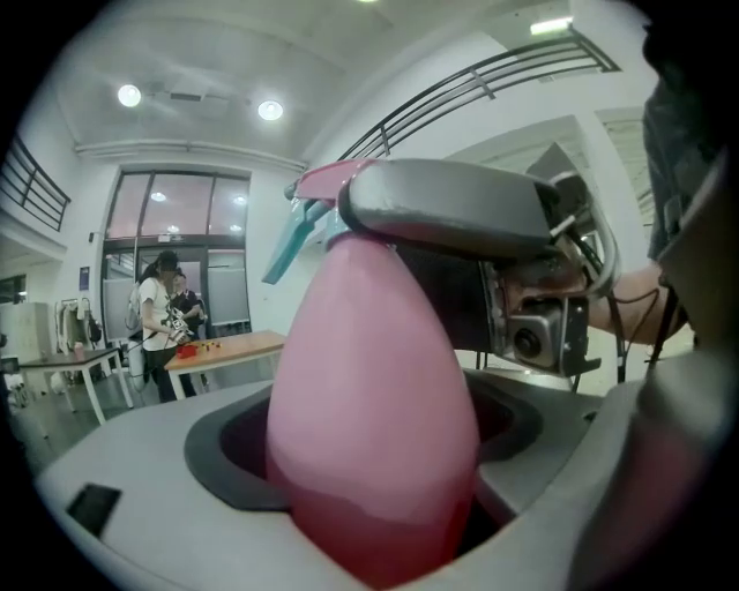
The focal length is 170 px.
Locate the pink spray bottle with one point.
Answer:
(377, 393)

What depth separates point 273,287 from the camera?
2.01 meters

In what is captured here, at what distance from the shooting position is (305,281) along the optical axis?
2.01m
